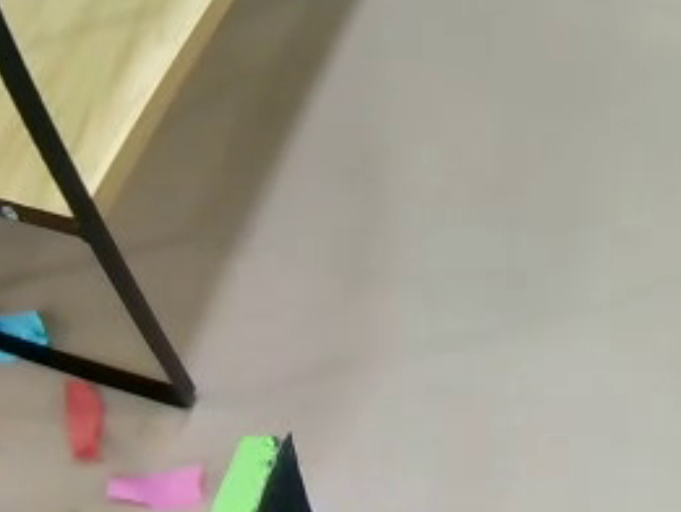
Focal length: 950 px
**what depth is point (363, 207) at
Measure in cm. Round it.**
54 centimetres or so.

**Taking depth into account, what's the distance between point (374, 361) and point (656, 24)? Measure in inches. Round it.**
That's roughly 12 inches.

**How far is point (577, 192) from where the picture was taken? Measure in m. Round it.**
0.53 metres from the camera.

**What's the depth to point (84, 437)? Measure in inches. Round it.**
19 inches from the camera.

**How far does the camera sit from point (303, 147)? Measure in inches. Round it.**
About 22 inches.

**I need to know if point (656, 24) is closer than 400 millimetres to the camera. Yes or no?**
no

